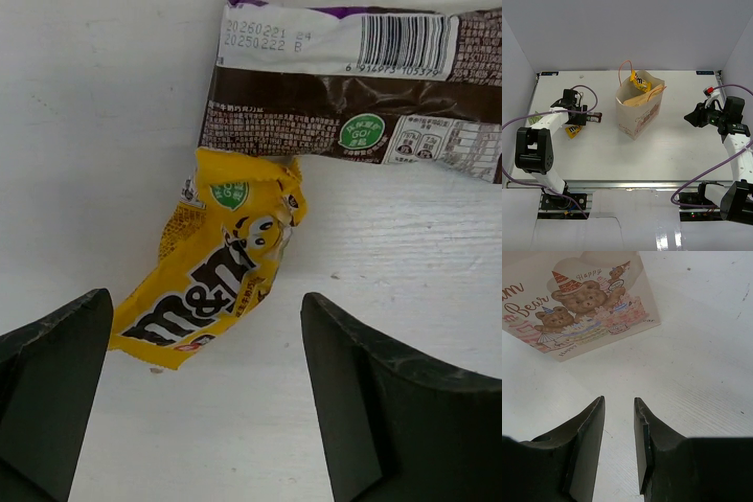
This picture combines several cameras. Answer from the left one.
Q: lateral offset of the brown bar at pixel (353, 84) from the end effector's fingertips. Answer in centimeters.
Roughly 5.0 centimeters right.
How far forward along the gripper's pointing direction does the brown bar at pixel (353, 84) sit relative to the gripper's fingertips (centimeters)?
Still 5.1 centimeters.
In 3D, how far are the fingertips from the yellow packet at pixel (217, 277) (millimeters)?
18 millimeters away.
